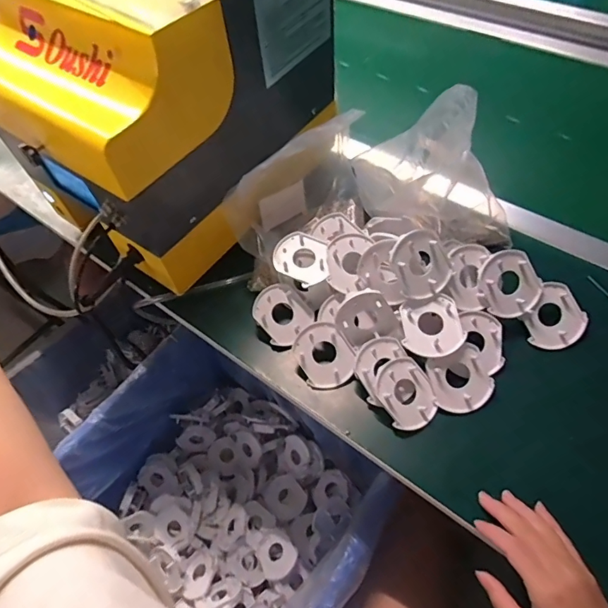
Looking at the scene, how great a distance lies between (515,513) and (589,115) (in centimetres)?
93.3

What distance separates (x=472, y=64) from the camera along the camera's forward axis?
1033 mm

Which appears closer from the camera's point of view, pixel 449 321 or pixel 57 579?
pixel 57 579

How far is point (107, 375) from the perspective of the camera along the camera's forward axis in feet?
3.862

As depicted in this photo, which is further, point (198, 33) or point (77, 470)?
point (77, 470)

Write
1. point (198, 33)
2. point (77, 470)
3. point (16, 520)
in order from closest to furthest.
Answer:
point (16, 520)
point (198, 33)
point (77, 470)

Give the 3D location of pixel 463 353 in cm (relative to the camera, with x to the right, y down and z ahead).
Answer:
(16.5, 5.1, 46.1)

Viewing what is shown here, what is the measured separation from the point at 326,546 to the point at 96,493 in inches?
14.39

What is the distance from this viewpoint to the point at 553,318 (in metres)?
0.491

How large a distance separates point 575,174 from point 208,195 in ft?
3.352

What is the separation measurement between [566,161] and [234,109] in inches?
37.94

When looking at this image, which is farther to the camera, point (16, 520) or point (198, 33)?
point (198, 33)

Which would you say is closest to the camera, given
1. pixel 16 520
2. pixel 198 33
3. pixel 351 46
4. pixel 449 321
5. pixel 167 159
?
pixel 16 520

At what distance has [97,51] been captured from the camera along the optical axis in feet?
1.286

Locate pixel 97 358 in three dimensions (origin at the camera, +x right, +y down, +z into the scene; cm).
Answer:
(-54.4, 14.4, 116.8)

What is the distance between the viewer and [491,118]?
1157 mm

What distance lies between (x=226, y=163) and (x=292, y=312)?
215 millimetres

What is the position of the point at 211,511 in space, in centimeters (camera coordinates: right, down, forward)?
(-15.7, 35.3, 75.2)

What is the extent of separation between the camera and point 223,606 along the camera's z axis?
0.665 m

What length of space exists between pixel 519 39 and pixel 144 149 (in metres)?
0.834

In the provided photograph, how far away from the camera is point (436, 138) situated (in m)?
0.543

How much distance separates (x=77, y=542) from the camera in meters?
0.234

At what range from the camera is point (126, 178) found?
15.19 inches
